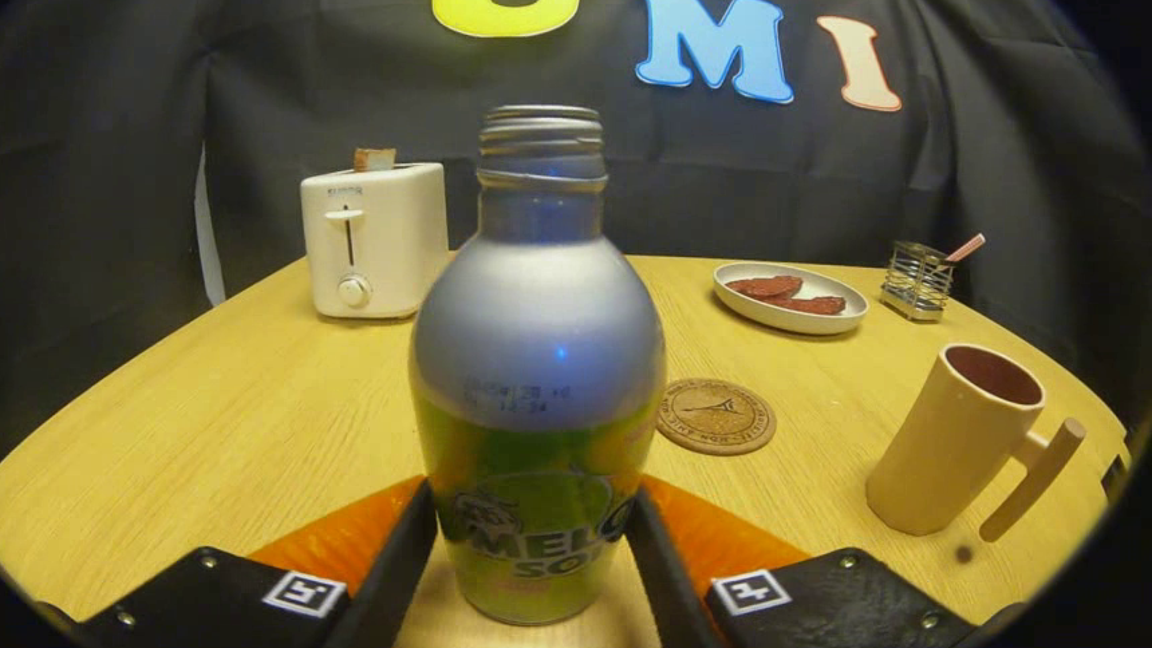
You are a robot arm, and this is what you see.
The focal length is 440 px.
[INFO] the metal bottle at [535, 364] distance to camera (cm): 8
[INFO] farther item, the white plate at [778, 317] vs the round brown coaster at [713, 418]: white plate
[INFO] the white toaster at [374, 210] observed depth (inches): 14
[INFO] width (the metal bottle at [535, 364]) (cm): 6
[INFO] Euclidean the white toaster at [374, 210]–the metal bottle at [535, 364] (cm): 32
